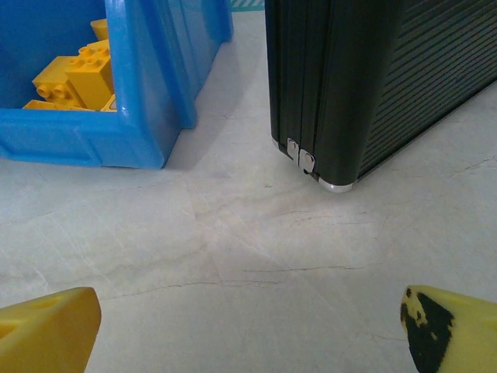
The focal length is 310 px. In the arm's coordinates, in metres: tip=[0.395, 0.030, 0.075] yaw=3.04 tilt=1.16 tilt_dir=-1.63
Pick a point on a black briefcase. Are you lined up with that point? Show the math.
Black briefcase: at (366, 73)
Spot straight below the gripper: (261, 349)
Error right in the image: about 0.047 m
Error up in the image: about 0.073 m
Image right, in the arm's axes = (cos(yaw), sin(yaw)) = (cos(3.04), sin(3.04)) = (-0.995, 0.101)
Image up, in the arm's axes = (-sin(yaw), cos(yaw)) = (-0.101, -0.995)
Move = error right * image right + error up * image up = 0.047 * (-0.995, 0.101) + 0.073 * (-0.101, -0.995) = (-0.054, -0.068) m
Target = tip + move = (0.395, 0.030) + (-0.054, -0.068) = (0.341, -0.038) m
Distance to move = sqrt((-0.054)^2 + (-0.068)^2) = 0.087 m
Lined up (within 0.02 m)? 0.087 >= 0.02, so no
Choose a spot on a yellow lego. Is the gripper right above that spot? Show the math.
Yellow lego: at (54, 87)
Spot straight below the gripper: (261, 349)
Error right in the image: about -0.157 m
Error up in the image: about 0.183 m
Image right, in the arm's axes = (cos(yaw), sin(yaw)) = (cos(3.04), sin(3.04)) = (-0.995, 0.101)
Image up, in the arm's axes = (-sin(yaw), cos(yaw)) = (-0.101, -0.995)
Move = error right * image right + error up * image up = -0.157 * (-0.995, 0.101) + 0.183 * (-0.101, -0.995) = (0.138, -0.198) m
Target = tip + move = (0.395, 0.030) + (0.138, -0.198) = (0.533, -0.168) m
Distance to move = sqrt(0.138^2 + (-0.198)^2) = 0.241 m
Lined up (within 0.02 m)? 0.241 >= 0.02, so no
